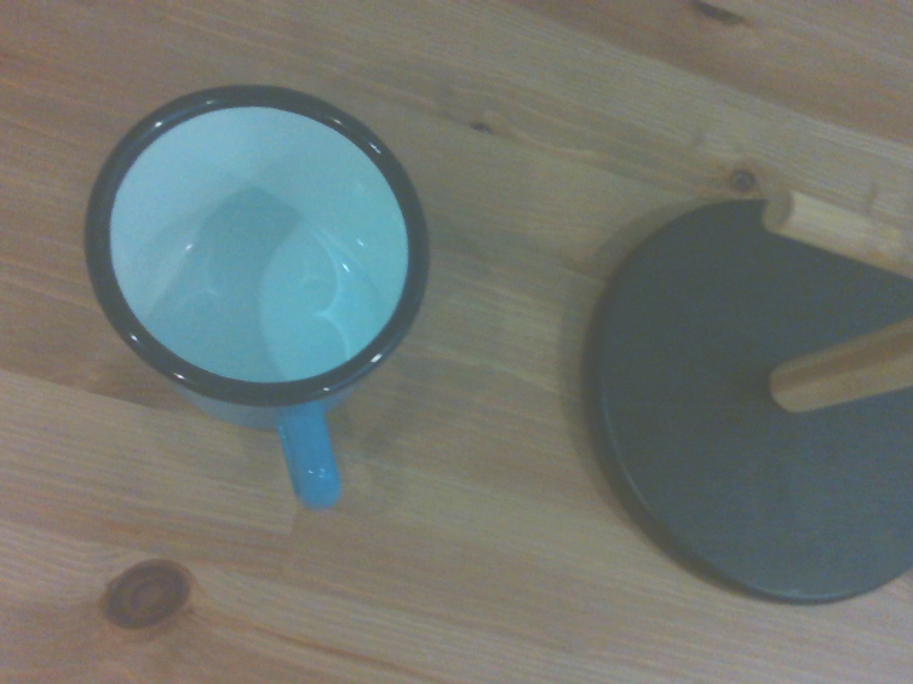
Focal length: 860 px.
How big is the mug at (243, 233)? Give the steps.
True size ≈ 9.2 cm
Endpoints: (129, 131), (384, 358)
Apparent size = √((384 - 129)² + (358 - 131)²) = 341 px
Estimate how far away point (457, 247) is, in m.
0.332
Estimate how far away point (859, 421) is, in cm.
32.4
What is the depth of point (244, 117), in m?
0.249
